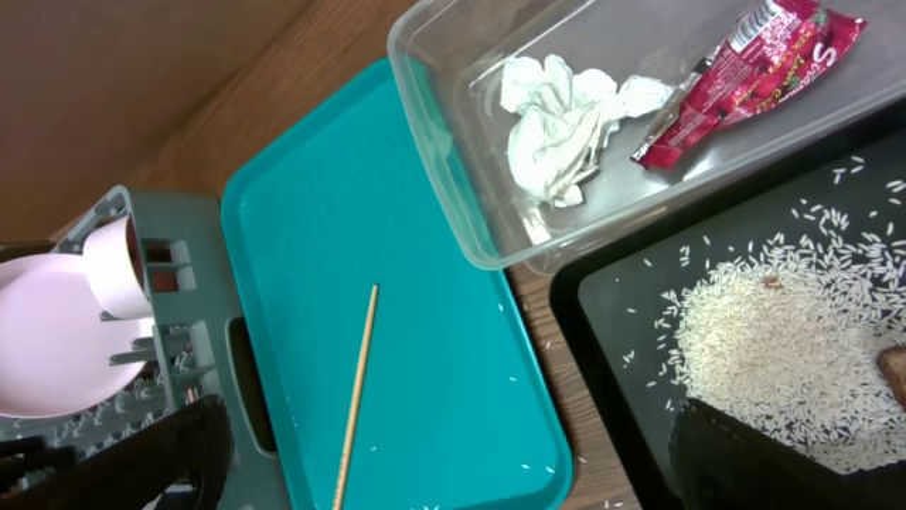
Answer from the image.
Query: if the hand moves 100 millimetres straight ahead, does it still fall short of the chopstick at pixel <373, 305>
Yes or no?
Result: Yes
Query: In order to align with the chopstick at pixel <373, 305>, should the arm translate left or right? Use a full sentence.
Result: For alignment with the chopstick at pixel <373, 305>, the direction of travel is left.
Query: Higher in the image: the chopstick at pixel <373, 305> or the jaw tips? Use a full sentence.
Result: In the image, the chopstick at pixel <373, 305> appears higher than the jaw tips.
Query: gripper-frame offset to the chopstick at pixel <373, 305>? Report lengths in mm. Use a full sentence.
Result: Using the gripper's own axes, the move from the fingertips to the chopstick at pixel <373, 305> is 74 millimetres to the left, 155 millimetres down and 304 millimetres forward.
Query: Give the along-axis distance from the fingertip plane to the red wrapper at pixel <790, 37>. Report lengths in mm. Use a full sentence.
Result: Projected onto the approach axis, the distance from the fingertips to the red wrapper at pixel <790, 37> comes to 230 millimetres.
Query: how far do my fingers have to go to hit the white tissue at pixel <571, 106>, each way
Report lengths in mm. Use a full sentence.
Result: The move that takes the tool tip to the white tissue at pixel <571, 106>, in its own frame, is 87 millimetres to the right, 29 millimetres up and 276 millimetres forward.
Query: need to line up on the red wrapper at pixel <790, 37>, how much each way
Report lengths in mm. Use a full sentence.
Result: The sideways and vertical offset from the gripper's axis to the red wrapper at pixel <790, 37> is 202 millimetres to the right and 75 millimetres up.
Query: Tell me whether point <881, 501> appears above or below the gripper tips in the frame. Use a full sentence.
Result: Point <881, 501> appears below the gripper tips in the frame.
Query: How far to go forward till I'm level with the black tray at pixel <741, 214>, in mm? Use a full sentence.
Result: Counting only the direction the gripper points, the black tray at pixel <741, 214> is ahead of the jaw tips by 208 millimetres.
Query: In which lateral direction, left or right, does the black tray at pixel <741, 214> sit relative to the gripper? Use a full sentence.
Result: To line up with the black tray at pixel <741, 214>, the gripper must shift right.
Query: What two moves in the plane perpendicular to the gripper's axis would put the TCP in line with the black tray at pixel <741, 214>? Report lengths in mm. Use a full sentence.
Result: The alignment correction needed for the black tray at pixel <741, 214> in gripper coordinates is 187 millimetres to the right and 29 millimetres down.
